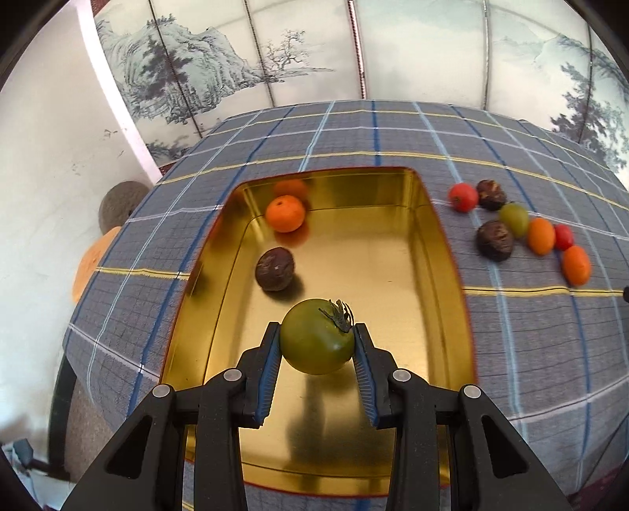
[INFO] camera-to-surface at (x=294, y=431) distance: 13.1 cm.
[INFO] deeper object, the surface at (x=415, y=100) vs the surface at (x=240, y=430): The surface at (x=415, y=100).
[INFO] the surface at (x=400, y=340)-the surface at (x=293, y=163) closer to camera: The surface at (x=400, y=340).
[INFO] Euclidean distance the surface at (x=128, y=388) to the surface at (x=240, y=430): 12.9 cm.
[INFO] the surface at (x=515, y=324) depth (from camera): 14.0 cm.
[INFO] the surface at (x=128, y=388) distance from lens: 15.7 cm.
